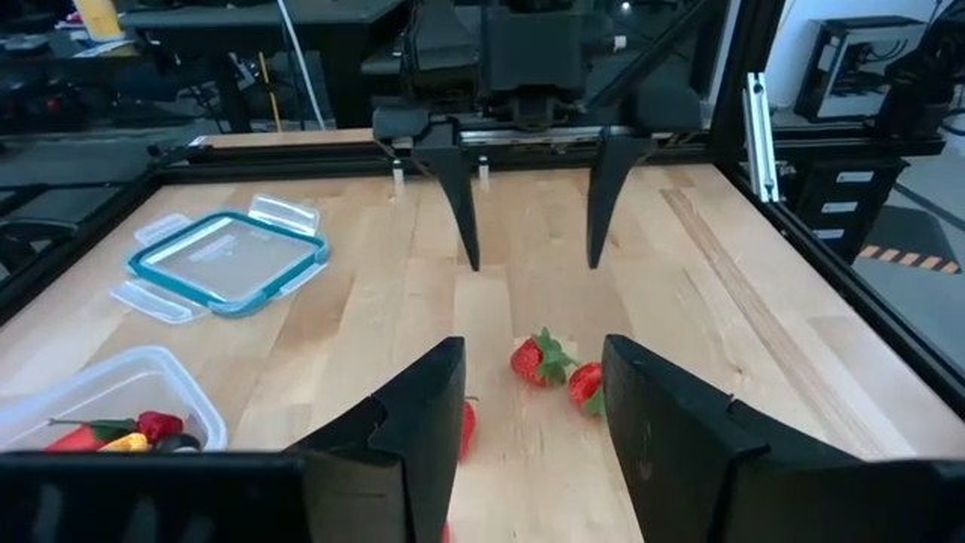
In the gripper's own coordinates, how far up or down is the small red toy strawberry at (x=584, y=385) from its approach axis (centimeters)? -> 11.5 centimeters down
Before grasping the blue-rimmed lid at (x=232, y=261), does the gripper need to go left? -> yes
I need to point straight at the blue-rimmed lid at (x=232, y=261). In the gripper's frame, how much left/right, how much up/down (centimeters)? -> 25.5 centimeters left, 9.0 centimeters down
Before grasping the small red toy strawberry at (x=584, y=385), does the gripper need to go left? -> no
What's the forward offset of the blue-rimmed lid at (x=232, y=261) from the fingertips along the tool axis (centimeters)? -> 34.4 centimeters
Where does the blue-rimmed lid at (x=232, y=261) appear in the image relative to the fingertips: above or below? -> above
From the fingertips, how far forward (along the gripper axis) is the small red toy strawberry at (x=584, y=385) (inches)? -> 6.7 inches
